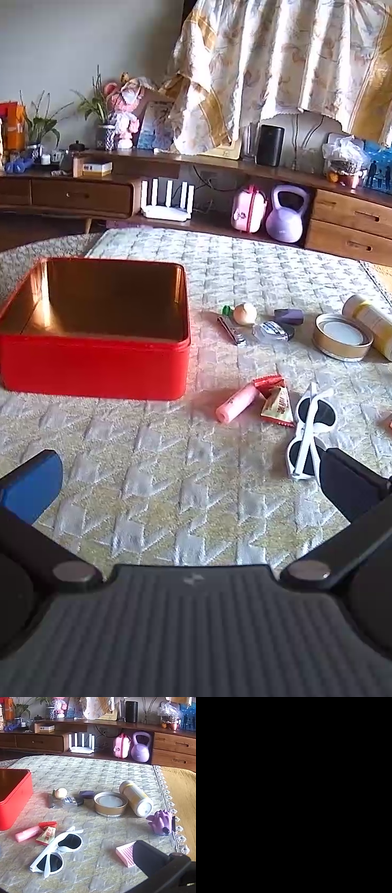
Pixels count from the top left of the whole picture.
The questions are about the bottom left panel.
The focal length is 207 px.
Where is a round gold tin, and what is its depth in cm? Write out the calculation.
Pixel: (110, 803)
Opposite edges: (94, 804), (127, 804)
Size in pixels = 127 - 94 = 33 px
Physical size: about 7.4 cm
Distance from the camera = focal length * physical size / size in pixels = 207 * 7.4 / 33 = 46.4 cm
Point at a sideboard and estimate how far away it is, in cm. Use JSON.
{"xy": [99, 743], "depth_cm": 211.8}
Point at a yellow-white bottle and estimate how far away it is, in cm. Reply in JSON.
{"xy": [136, 798], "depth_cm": 42.5}
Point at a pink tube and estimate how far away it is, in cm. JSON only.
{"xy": [28, 834], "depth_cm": 36.8}
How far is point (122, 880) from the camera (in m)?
0.28
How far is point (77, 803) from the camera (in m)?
0.47
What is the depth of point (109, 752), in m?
1.98
